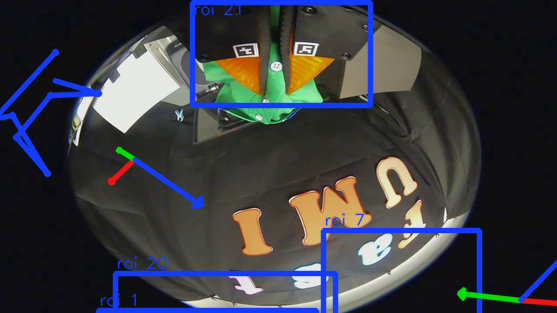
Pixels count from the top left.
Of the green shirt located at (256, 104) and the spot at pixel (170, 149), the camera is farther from the spot at pixel (170, 149).
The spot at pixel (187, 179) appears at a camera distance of 30.6 inches.
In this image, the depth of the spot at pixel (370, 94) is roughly 37.7 inches.
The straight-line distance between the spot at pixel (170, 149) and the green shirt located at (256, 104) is 40.9 inches.
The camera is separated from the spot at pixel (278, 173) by 29.6 inches.
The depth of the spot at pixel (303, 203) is 25.8 inches.
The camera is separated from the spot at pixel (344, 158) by 29.5 inches.
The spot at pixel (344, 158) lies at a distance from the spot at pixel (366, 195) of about 11.0 inches.
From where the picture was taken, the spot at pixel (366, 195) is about 24.6 inches away.
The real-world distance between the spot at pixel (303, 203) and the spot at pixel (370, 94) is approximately 46.2 inches.
